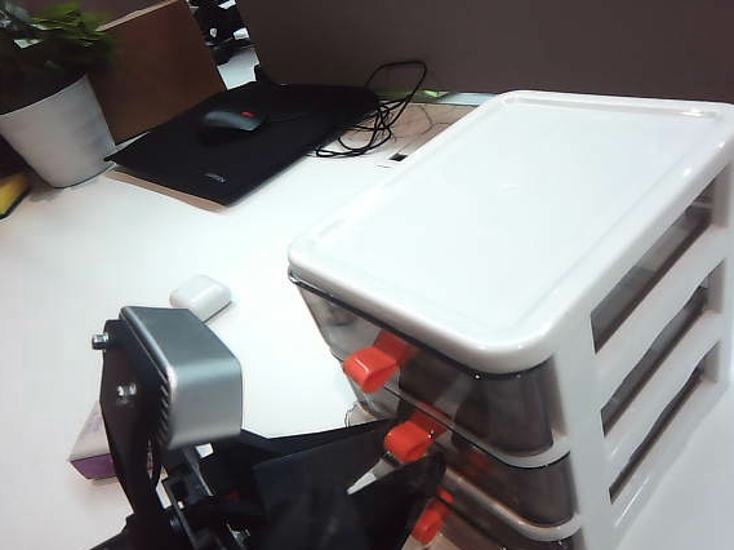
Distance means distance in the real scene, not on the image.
- How far from pixel 476,187 is pixel 534,182?
- ~0.025 m
- How far from pixel 526,276 is pixel 103,408?
- ~0.142 m
- How far from pixel 133,429 is pixel 612,247?
- ~0.159 m
- depth of pixel 133,429
- ~0.166 m
